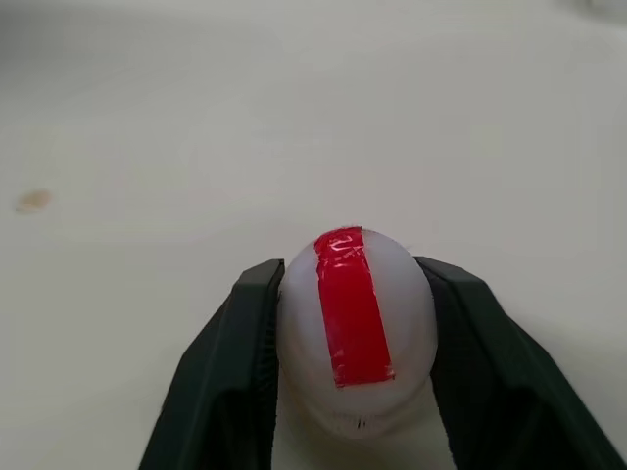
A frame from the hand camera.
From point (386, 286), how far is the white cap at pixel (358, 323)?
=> 0.009m.
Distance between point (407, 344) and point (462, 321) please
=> 0.012m.
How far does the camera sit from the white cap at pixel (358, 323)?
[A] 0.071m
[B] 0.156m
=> A
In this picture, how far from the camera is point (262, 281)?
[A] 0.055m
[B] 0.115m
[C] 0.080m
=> C
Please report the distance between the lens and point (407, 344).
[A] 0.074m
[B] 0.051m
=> A
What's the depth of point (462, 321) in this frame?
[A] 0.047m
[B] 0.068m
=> B
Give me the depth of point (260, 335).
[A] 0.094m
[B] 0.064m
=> B
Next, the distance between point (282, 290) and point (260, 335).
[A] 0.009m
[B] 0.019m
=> B
